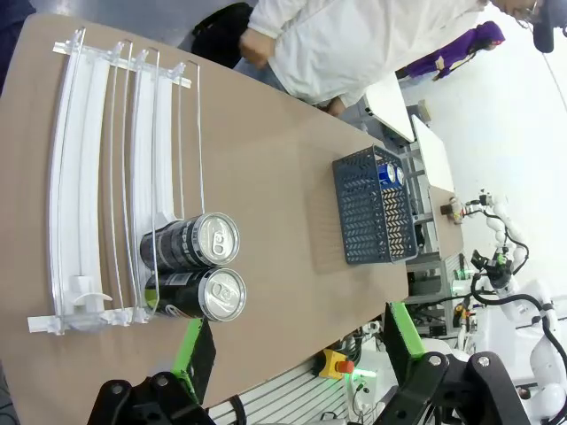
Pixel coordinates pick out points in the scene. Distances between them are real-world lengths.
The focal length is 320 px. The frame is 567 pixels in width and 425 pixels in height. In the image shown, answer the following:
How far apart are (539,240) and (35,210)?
173.39 inches

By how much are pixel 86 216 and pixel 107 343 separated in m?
0.159

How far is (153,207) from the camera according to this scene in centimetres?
41.6

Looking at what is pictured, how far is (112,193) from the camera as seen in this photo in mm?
373

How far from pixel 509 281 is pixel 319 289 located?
65.6cm

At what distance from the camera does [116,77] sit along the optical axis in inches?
15.33

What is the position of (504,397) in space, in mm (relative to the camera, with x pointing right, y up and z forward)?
(66, -52, 73)

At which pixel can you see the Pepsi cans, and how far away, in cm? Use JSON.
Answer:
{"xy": [191, 240], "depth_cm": 30.6}

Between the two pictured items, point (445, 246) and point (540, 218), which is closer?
point (445, 246)

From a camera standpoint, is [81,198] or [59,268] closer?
[59,268]

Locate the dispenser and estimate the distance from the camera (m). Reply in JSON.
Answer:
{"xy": [75, 158], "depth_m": 0.334}

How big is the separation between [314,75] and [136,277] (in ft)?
2.123

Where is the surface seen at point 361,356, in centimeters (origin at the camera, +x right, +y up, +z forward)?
(24.3, -43.3, 101.6)

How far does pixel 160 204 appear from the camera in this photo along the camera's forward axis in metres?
0.427

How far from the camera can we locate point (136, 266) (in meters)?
0.382

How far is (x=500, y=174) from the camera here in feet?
11.471

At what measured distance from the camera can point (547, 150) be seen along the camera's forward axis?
120.11 inches

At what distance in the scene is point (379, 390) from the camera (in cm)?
94.9
